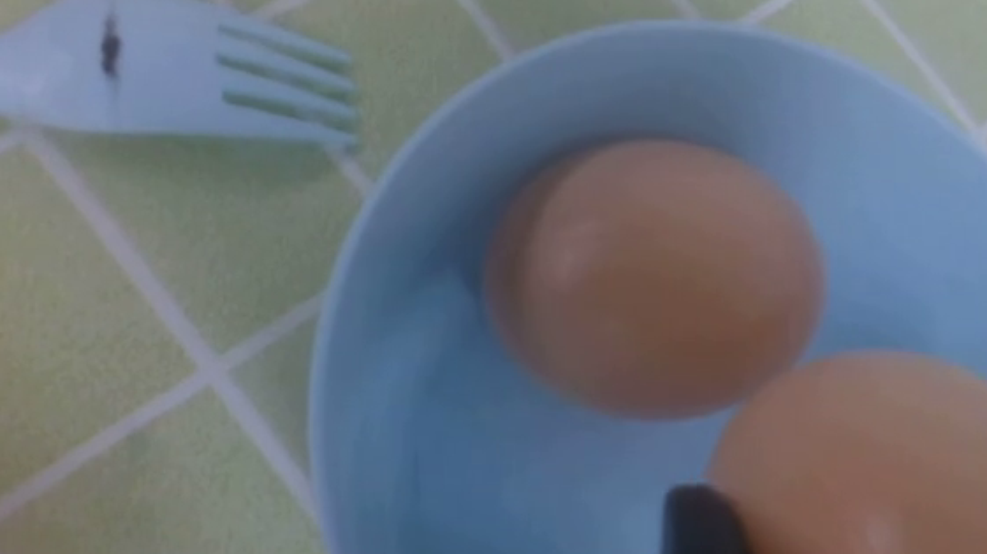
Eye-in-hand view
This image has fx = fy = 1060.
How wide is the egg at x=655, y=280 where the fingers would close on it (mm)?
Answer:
55mm
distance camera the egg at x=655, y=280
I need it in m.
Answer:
0.163m
